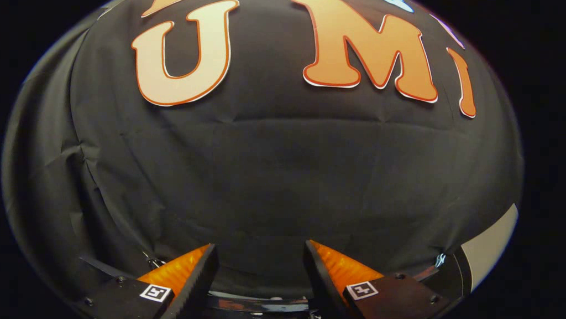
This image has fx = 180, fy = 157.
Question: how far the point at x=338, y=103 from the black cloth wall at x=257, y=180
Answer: 0.293m.

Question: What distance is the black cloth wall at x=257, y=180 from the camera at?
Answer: 0.460m.

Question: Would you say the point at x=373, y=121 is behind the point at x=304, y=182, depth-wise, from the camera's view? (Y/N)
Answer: N.

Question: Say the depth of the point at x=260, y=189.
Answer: 0.471m.

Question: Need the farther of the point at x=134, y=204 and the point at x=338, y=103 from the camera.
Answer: The point at x=134, y=204.

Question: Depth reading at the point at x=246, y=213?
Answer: 0.511m.

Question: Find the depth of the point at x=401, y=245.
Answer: 0.554m.

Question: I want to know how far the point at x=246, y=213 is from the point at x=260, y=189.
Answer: 0.113m.

